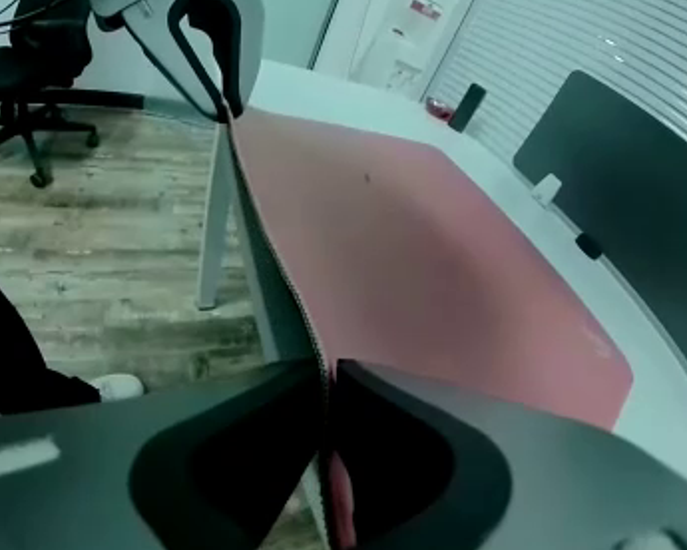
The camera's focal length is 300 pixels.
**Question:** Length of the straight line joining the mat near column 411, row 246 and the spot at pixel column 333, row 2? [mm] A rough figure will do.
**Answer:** Approx. 1652 mm.

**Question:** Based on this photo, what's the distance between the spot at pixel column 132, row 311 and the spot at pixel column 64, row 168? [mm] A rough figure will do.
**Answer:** Approx. 846 mm.

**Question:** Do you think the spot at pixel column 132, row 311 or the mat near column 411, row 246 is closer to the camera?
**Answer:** The mat near column 411, row 246.

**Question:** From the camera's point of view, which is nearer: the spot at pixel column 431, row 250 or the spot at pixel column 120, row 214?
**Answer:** The spot at pixel column 431, row 250.

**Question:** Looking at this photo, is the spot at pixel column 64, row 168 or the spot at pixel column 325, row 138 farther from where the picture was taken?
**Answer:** The spot at pixel column 64, row 168.

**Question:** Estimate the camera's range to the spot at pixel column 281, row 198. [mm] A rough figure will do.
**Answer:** Approx. 218 mm.

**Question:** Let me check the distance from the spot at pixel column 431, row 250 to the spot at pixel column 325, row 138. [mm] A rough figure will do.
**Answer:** Approx. 177 mm.

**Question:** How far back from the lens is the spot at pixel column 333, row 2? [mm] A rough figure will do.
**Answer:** Approx. 1168 mm.

